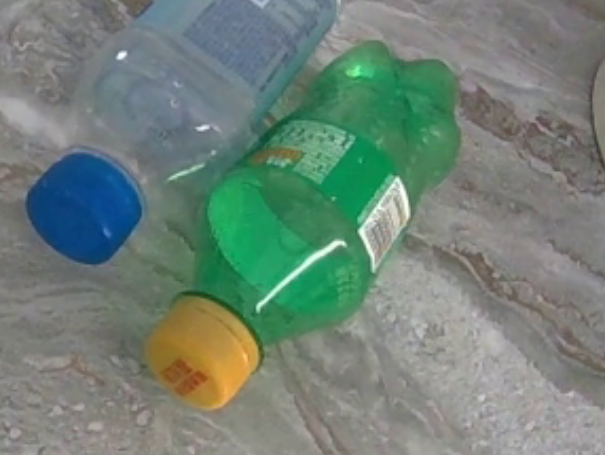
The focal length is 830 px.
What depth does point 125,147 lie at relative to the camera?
27.8 centimetres

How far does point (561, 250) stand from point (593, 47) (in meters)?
0.160

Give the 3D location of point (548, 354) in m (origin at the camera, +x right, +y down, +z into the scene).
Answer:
(0.100, 0.052, 0.358)

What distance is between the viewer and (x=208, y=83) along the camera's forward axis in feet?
0.853

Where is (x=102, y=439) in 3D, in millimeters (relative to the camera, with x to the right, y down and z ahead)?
(-61, 64, 250)

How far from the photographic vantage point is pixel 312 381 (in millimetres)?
296

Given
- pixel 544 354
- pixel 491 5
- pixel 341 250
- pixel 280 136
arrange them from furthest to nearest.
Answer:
pixel 491 5, pixel 544 354, pixel 280 136, pixel 341 250

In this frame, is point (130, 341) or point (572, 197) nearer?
point (130, 341)

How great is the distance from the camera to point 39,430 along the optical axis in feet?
0.792

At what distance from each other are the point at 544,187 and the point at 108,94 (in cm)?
23.3

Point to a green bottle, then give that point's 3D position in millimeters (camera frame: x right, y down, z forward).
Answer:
[324,206], at (6, -7, 255)

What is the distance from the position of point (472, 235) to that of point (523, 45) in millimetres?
145

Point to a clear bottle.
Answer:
(197,68)

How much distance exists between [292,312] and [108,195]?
65 mm

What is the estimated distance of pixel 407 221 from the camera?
11.22 inches

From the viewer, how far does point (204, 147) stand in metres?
0.259

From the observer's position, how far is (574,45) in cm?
48.7

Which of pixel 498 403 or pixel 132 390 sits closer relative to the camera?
pixel 132 390

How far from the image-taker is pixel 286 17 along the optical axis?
293mm
